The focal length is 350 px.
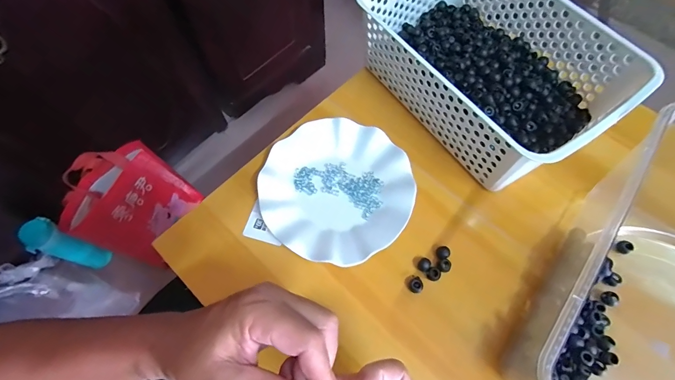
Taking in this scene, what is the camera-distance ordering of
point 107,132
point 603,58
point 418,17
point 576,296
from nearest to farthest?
1. point 576,296
2. point 603,58
3. point 418,17
4. point 107,132

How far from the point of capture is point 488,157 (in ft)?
1.26

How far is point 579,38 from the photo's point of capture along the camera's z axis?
0.42m

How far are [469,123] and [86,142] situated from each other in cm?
81.6

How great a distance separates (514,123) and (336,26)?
2.786 ft

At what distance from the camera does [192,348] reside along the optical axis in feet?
0.72

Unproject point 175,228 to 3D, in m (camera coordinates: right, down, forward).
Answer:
(-0.195, 0.047, 0.415)

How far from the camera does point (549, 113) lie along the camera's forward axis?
1.392 ft

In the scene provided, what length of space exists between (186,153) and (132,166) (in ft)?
0.83

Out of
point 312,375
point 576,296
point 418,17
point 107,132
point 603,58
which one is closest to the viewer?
point 312,375

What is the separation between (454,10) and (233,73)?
594 mm

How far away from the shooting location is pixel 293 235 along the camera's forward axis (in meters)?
0.40

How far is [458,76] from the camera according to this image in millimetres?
449

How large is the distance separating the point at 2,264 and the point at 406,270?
2.885 ft

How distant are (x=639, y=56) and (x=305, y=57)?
2.747 ft

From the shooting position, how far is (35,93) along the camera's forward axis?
647 millimetres

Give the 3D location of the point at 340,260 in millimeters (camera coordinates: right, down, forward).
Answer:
(3, 77, 379)

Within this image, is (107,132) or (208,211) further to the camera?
(107,132)

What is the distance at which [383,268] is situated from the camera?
1.326 ft

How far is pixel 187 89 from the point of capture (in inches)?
33.98

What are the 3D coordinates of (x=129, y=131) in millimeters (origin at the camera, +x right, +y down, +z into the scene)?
(-503, -142, 835)

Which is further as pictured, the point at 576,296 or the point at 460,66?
the point at 460,66

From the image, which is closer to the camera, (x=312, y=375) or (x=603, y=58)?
(x=312, y=375)
